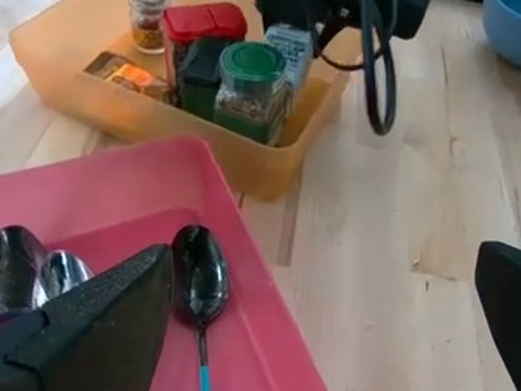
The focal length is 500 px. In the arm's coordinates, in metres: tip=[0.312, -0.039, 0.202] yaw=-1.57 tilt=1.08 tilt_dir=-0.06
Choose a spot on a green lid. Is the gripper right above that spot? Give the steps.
Green lid: pixel (253, 62)
Where the gripper would land: below the image
Offset right in the image ≈ -0.017 m
Offset up in the image ≈ 0.223 m
Image right, in the arm's axes = (cos(yaw), sin(yaw)) = (cos(-1.57), sin(-1.57)) = (0.001, -1.000)
Image up, in the arm's axes = (-sin(yaw), cos(yaw)) = (1.000, 0.001)
Move = offset right × image right + offset up × image up = -0.017 × (0.001, -1.000) + 0.223 × (1.000, 0.001) = (0.223, 0.017) m
Goal = tip + move = (0.312, -0.039) + (0.223, 0.017) = (0.535, -0.022) m
Length of the move = √(0.223² + 0.017²) = 0.224 m
Lined up (within 0.02 m)? 0.224 ≥ 0.02, so no
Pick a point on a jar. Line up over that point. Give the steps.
Jar: pixel (253, 95)
Where the gripper would land: below the image
Offset right in the image ≈ -0.015 m
Offset up in the image ≈ 0.204 m
Image right, in the arm's axes = (cos(yaw), sin(yaw)) = (cos(-1.57), sin(-1.57)) = (0.001, -1.000)
Image up, in the arm's axes = (-sin(yaw), cos(yaw)) = (1.000, 0.001)
Move = offset right × image right + offset up × image up = -0.015 × (0.001, -1.000) + 0.204 × (1.000, 0.001) = (0.204, 0.015) m
Goal = tip + move = (0.312, -0.039) + (0.204, 0.015) = (0.516, -0.024) m
Length of the move = √(0.204² + 0.015²) = 0.205 m
Lined up to begin with (within 0.02 m)? 0.205 ≥ 0.02, so no
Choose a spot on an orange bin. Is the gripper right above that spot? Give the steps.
Orange bin: pixel (81, 28)
Where the gripper would land: below the image
Offset right in the image ≈ -0.178 m
Offset up in the image ≈ 0.356 m
Image right, in the arm's axes = (cos(yaw), sin(yaw)) = (cos(-1.57), sin(-1.57)) = (0.001, -1.000)
Image up, in the arm's axes = (-sin(yaw), cos(yaw)) = (1.000, 0.001)
Move = offset right × image right + offset up × image up = -0.178 × (0.001, -1.000) + 0.356 × (1.000, 0.001) = (0.356, 0.178) m
Goal = tip + move = (0.312, -0.039) + (0.356, 0.178) = (0.668, 0.139) m
Length of the move = √(0.356² + 0.178²) = 0.398 m
Lined up (within 0.02 m)? 0.398 ≥ 0.02, so no
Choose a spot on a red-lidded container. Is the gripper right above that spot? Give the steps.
Red-lidded container: pixel (208, 20)
Where the gripper would land: below the image
Offset right in the image ≈ -0.055 m
Offset up in the image ≈ 0.309 m
Image right, in the arm's axes = (cos(yaw), sin(yaw)) = (cos(-1.57), sin(-1.57)) = (0.001, -1.000)
Image up, in the arm's axes = (-sin(yaw), cos(yaw)) = (1.000, 0.001)
Move = offset right × image right + offset up × image up = -0.055 × (0.001, -1.000) + 0.309 × (1.000, 0.001) = (0.309, 0.055) m
Goal = tip + move = (0.312, -0.039) + (0.309, 0.055) = (0.621, 0.016) m
Length of the move = √(0.309² + 0.055²) = 0.314 m
Lined up (within 0.02 m)? 0.314 ≥ 0.02, so no
